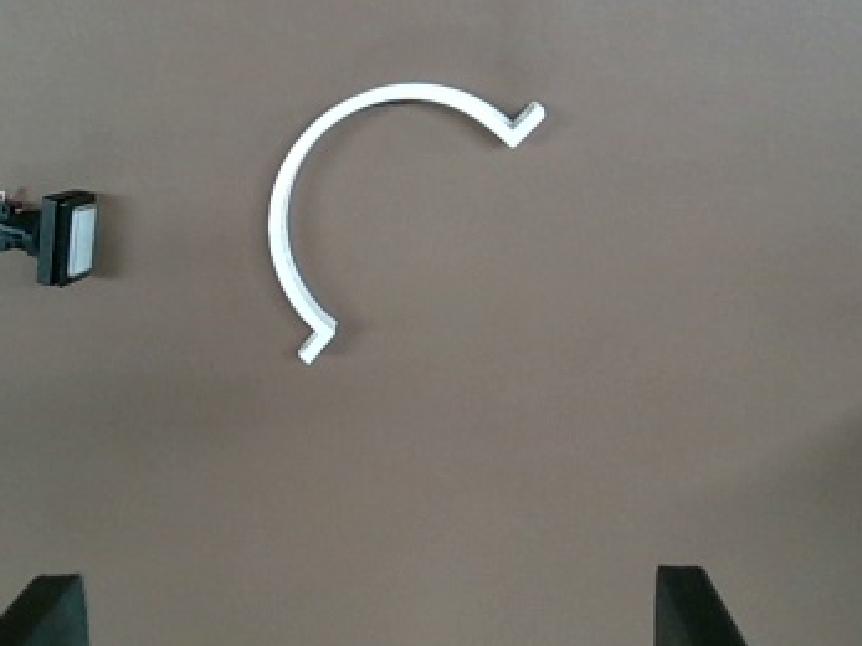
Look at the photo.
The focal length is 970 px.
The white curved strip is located 39.8 centimetres from the end effector's fingertips.
